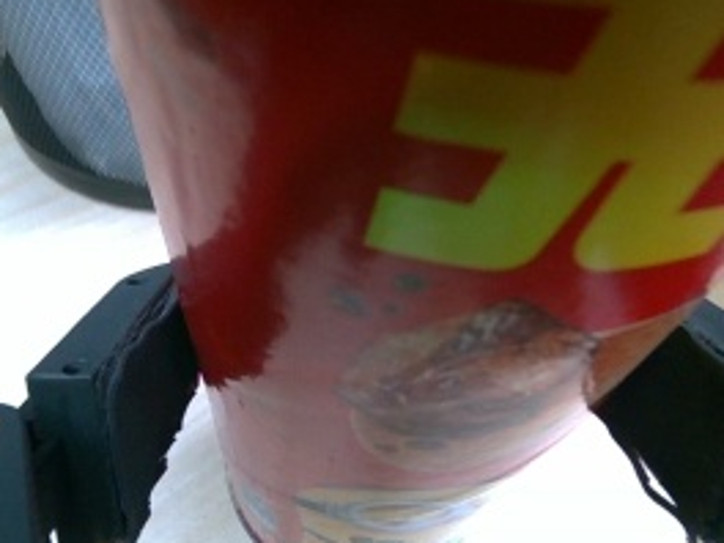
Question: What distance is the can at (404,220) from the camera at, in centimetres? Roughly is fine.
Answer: 4

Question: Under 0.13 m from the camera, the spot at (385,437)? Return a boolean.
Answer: true

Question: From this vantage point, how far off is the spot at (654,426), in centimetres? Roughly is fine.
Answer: 9

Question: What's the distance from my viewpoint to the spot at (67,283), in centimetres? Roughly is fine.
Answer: 25

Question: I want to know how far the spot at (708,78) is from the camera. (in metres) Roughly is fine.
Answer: 0.04

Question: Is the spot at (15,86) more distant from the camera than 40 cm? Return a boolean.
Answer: false

